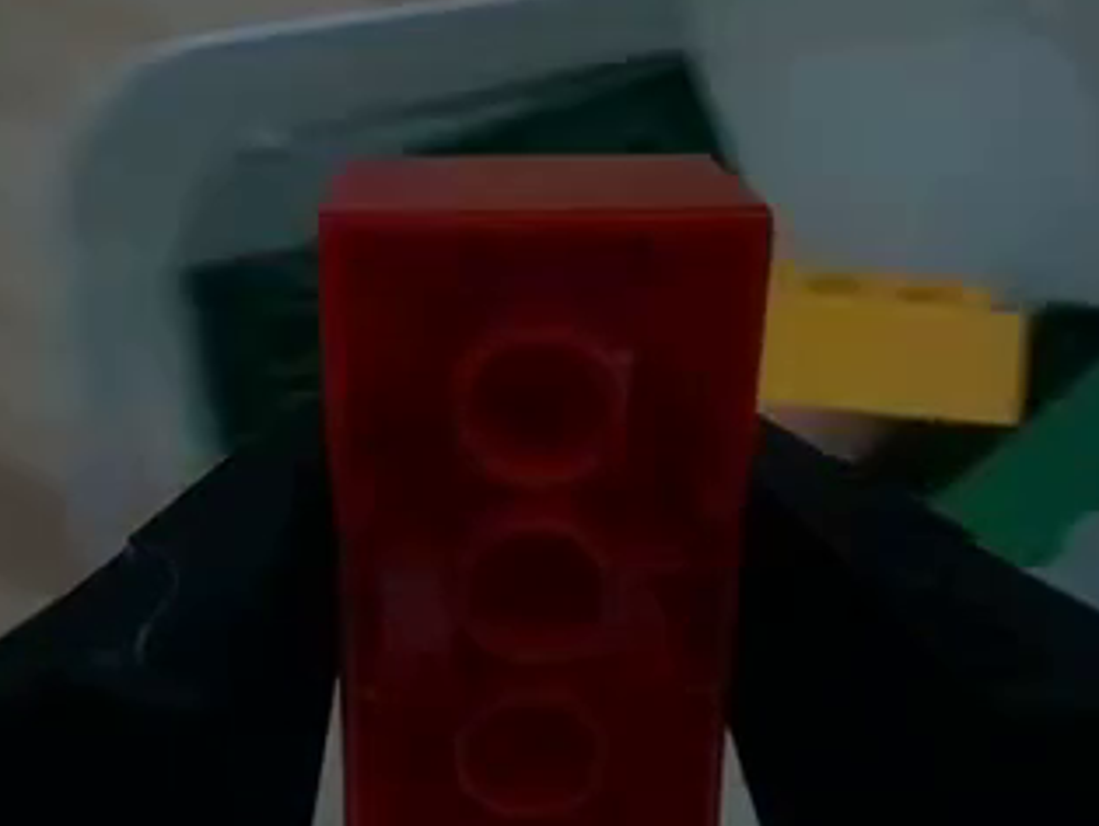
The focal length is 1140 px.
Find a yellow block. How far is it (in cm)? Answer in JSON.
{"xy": [897, 348], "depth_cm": 19.1}
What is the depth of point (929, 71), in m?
0.227
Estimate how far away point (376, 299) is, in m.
0.082
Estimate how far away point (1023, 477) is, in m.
0.192
